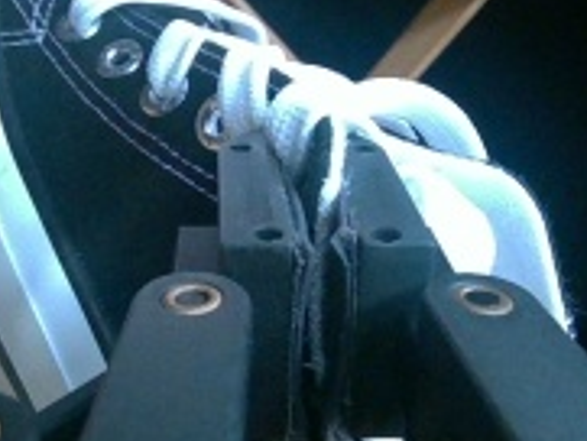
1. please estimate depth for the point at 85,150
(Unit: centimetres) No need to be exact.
13 centimetres.
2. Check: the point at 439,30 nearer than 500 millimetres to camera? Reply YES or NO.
YES.
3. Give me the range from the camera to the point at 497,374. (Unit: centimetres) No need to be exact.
6 centimetres.
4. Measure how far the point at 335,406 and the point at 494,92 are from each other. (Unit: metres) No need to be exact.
1.19 metres.
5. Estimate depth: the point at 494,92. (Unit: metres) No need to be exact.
1.21 metres.
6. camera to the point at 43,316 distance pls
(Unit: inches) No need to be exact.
4 inches.
